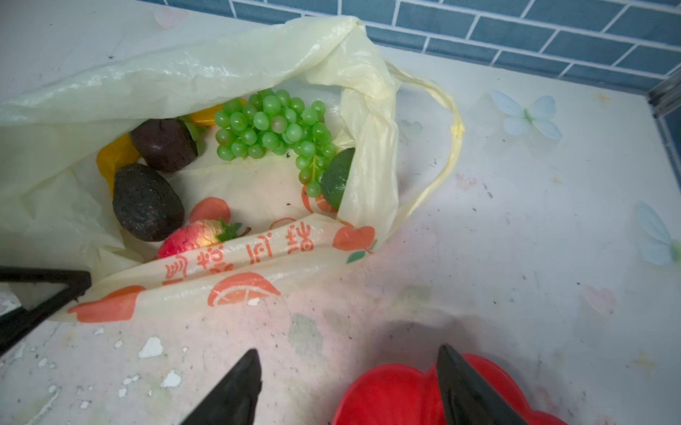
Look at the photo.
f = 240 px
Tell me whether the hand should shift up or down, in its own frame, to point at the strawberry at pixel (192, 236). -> Down
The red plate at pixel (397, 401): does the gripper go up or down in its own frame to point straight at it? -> Down
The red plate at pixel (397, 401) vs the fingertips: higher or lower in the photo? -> Lower
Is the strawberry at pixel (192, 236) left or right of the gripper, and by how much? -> Left: 14.1 centimetres
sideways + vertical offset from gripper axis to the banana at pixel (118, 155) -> Left: 25.1 centimetres, up: 2.9 centimetres
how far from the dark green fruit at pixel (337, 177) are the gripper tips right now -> 18.6 centimetres
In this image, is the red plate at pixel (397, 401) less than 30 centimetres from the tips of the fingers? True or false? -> True
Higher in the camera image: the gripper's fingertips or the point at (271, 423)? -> The gripper's fingertips
